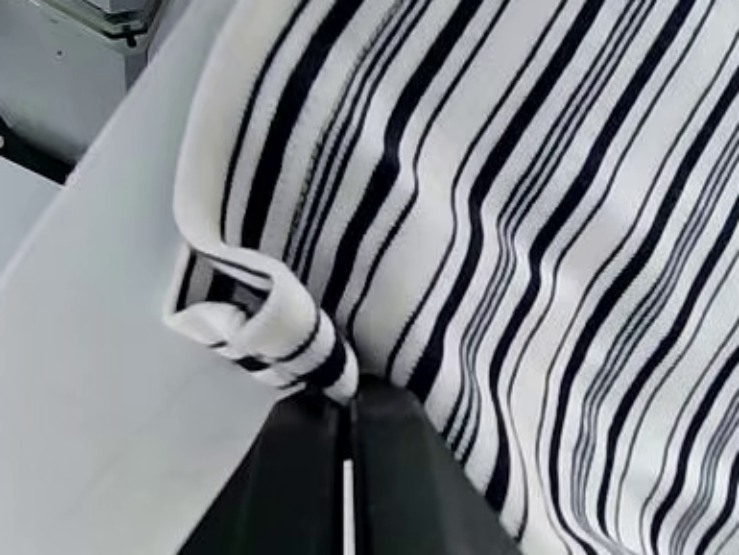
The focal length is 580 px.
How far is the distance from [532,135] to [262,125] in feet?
0.166

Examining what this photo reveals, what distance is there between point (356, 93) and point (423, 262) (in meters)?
0.030

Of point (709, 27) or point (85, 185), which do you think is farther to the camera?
point (709, 27)

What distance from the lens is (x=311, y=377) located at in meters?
0.088

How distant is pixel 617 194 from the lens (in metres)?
0.116

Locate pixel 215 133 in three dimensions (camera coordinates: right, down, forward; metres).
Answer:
(-0.023, -0.021, 0.090)

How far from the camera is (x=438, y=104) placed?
10.5 centimetres

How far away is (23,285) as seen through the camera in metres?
0.078

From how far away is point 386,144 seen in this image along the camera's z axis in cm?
10.0

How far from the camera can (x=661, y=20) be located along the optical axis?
117 millimetres

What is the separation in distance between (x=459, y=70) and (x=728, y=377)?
0.085 meters

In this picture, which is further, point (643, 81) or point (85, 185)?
point (643, 81)

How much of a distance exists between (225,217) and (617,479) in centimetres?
9.4

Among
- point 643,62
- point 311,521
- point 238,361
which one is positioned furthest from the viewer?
point 643,62

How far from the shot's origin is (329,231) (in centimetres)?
9.9

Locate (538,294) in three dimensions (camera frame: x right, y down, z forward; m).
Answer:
(0.033, 0.004, 0.114)

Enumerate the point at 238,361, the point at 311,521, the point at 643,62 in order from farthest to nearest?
the point at 643,62 > the point at 238,361 > the point at 311,521

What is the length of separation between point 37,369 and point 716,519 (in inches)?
5.30

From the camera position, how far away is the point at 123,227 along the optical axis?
82 mm

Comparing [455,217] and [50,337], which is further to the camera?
[455,217]

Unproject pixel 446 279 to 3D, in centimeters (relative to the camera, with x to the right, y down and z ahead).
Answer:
(1.4, 0.1, 10.3)

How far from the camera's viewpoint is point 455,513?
65 millimetres

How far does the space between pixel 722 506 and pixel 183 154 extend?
0.423ft
